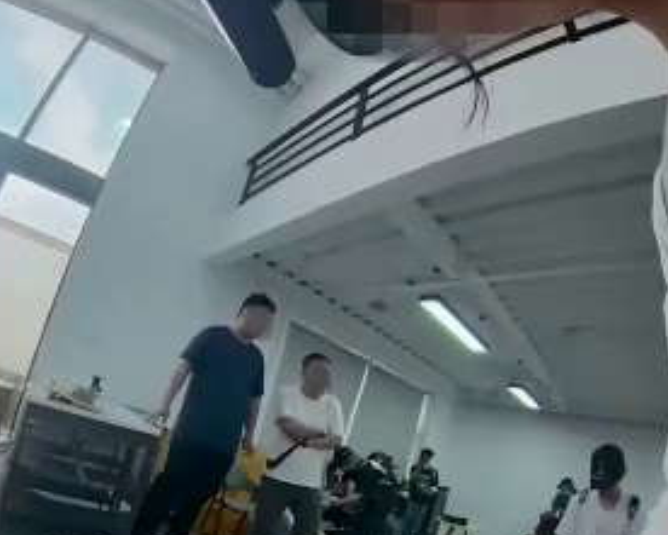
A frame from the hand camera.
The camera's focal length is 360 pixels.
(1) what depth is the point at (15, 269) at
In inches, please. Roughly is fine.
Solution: Depth: 91 inches.
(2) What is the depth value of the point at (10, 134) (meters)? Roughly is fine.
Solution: The camera is 2.46 meters from the point at (10, 134).
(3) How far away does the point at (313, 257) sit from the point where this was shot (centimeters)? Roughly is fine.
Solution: It's 348 centimeters away.
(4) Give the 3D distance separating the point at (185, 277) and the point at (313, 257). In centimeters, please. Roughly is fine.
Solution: It's about 121 centimeters.
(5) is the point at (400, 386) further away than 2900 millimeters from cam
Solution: yes
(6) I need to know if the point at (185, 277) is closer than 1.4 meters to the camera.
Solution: no
